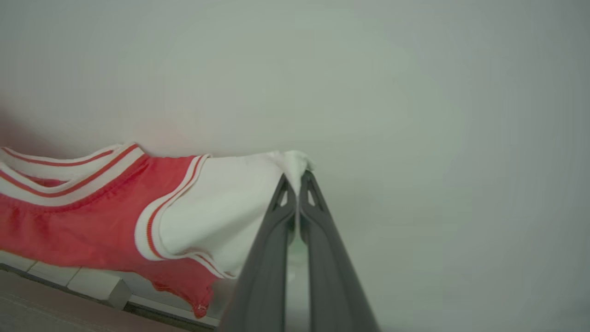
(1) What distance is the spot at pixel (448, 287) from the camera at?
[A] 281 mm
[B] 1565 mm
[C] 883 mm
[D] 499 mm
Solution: A
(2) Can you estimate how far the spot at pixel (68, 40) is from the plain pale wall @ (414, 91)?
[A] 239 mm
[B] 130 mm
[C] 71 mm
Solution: A
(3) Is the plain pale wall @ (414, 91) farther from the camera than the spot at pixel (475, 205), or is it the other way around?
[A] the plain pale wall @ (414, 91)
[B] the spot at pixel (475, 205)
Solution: B
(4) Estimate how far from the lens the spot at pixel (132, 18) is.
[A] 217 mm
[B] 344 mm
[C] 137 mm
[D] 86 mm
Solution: C
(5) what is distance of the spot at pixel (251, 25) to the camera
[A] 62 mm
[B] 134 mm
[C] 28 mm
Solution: B
